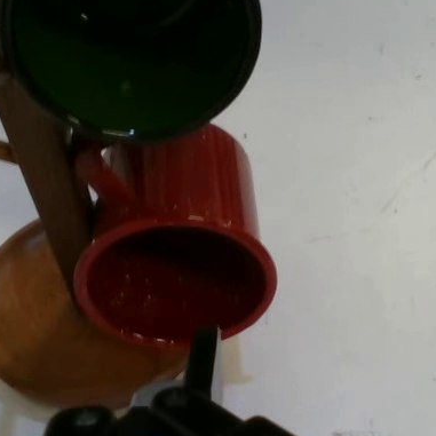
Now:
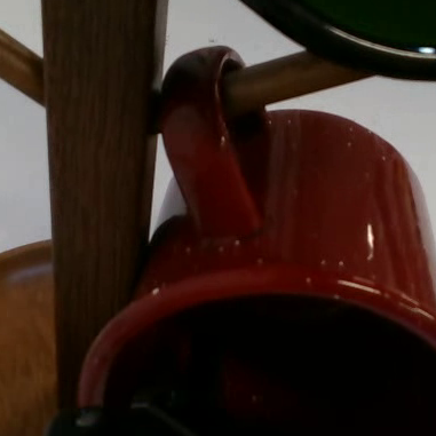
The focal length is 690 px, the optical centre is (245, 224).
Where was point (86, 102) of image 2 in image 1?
[35, 162]
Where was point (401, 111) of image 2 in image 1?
[271, 49]
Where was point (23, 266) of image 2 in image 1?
[32, 236]
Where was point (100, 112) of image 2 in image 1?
[43, 164]
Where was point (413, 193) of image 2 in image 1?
[224, 150]
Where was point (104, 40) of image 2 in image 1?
[35, 136]
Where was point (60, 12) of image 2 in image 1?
[11, 130]
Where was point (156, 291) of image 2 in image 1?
[94, 239]
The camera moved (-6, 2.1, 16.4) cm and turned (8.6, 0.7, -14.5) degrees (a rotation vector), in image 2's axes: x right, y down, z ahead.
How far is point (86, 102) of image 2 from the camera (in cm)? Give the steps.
Match in image 1: (35, 162)
Lens distortion: small
With the camera's turn undone = (35, 162) rotated by (-8.6, -0.7, 14.5) degrees = (37, 213)
Disparity in y = 213 - 102 = 111 px
Pixels from centre = 213 - 224 = -11 px
Depth = (focal length · move down - pixels from centre · move ahead) / disparity = (690 · 2.1 - (-11) · 16.4) / 111 = (1449 - (-180.4)) / 111 = 1629.4 / 111 = 14.7 cm
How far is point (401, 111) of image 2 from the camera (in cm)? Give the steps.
Match in image 1: (271, 49)
Lens distortion: small
With the camera's turn undone = (271, 49) rotated by (-8.6, -0.7, 14.5) degrees = (291, 166)
Disparity in x = 291 - 401 = -110 px
Pixels from centre = 291 - 245 = 46 px
Depth = (focal length · move right - pixels from centre · move ahead) / disparity = (690 · (-6) - 46 · 16.4) / (-110) = (-4140 - 754.4) / (-110) = -4894.4 / (-110) = 44.5 cm
